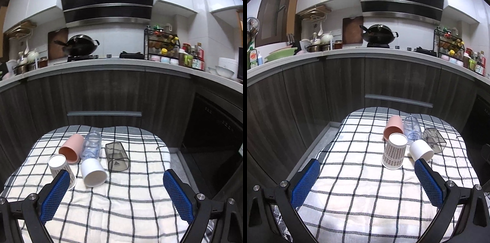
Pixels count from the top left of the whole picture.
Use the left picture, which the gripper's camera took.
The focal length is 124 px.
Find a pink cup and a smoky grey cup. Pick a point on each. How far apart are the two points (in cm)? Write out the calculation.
Pink cup: pixel (72, 148), depth ≈ 38.4 cm
Smoky grey cup: pixel (117, 157), depth ≈ 37.2 cm
Offset in the image plane ≈ 14.8 cm
Depth offset = 38.4 − 37.2 = 1.2 cm
Total distance = √(offset in the image plane² + depth offset²) = √(14.8² + 1.2²) = 14.8 cm
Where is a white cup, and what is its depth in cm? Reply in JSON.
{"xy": [93, 172], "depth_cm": 31.0}
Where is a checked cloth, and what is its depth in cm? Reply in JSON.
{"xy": [118, 201], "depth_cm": 29.9}
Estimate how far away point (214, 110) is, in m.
0.555
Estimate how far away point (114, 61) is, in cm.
70.1
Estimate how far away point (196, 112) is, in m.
0.759
